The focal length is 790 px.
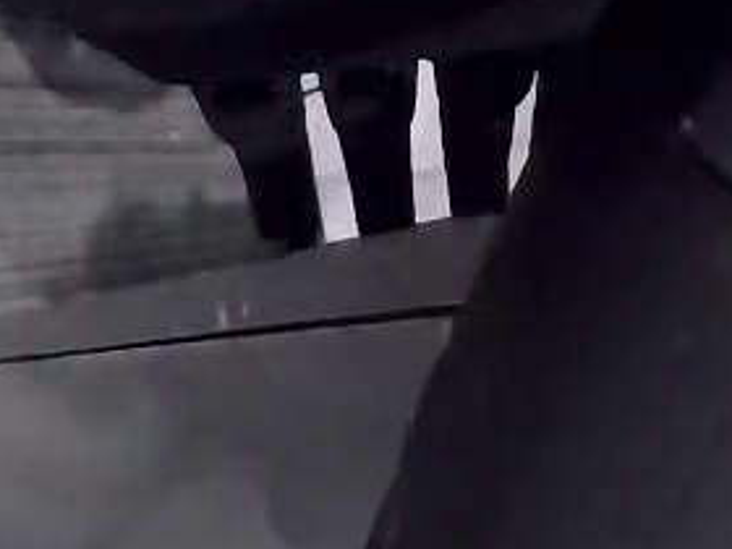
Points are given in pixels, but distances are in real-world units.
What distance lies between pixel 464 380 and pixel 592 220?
1.8cm

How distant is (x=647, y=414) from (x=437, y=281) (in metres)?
0.082

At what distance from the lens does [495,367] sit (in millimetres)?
60

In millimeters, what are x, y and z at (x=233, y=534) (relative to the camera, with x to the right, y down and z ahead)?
(-28, 58, 178)

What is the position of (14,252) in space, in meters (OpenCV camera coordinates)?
(-0.307, -0.018, 0.744)

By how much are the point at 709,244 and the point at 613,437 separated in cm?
1.5

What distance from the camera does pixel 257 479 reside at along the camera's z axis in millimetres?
170

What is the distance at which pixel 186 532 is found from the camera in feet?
0.633

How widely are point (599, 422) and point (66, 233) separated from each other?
0.783 metres

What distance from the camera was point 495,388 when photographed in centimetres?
6.0

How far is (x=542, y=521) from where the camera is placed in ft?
0.192

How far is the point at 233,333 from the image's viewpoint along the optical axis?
17.5cm

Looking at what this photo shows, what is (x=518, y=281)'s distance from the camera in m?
0.058

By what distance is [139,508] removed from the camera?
0.680 ft

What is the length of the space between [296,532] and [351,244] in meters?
0.060

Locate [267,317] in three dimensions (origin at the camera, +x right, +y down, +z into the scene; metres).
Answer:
(-0.019, 0.009, 0.165)

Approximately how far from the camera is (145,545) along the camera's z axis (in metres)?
0.208

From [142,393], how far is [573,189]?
168 millimetres
